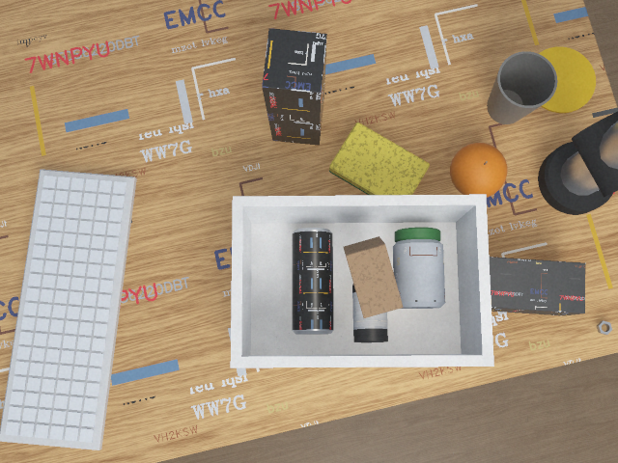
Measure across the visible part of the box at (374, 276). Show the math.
Real size ≈ 4.4 cm
Edge pixels: (354, 282), (392, 271)
Size in the image = sqrt((392 - 354)^2 + (282 - 271)^2) = 40 px
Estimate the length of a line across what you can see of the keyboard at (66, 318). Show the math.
Real size ≈ 35.5 cm
Edge pixels: (50, 444), (85, 173)
Size in the image = sqrt((85 - 50)^2 + (444 - 173)^2) = 273 px
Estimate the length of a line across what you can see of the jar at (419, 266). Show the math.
Real size ≈ 10.0 cm
Edge pixels: (419, 228), (419, 308)
Size in the image = 308 - 228 = 80 px
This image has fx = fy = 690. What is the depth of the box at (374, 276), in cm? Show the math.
Depth = focal length * real size / size in the image = 690 * 4.4 / 40 = 75.9 cm
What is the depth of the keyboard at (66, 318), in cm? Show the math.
Depth = focal length * real size / size in the image = 690 * 35.5 / 273 = 89.7 cm
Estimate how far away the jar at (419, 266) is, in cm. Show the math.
Depth = focal length * real size / size in the image = 690 * 10.0 / 80 = 86.2 cm
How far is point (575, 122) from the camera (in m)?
0.959
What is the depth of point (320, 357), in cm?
79.1
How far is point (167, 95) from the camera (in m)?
0.969
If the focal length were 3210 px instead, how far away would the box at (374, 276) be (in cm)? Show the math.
Depth = focal length * real size / size in the image = 3210 * 4.4 / 40 = 353.1 cm
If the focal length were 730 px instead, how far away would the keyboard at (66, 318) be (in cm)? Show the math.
Depth = focal length * real size / size in the image = 730 * 35.5 / 273 = 94.9 cm
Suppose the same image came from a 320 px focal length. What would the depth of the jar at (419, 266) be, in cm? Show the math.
Depth = focal length * real size / size in the image = 320 * 10.0 / 80 = 40.0 cm
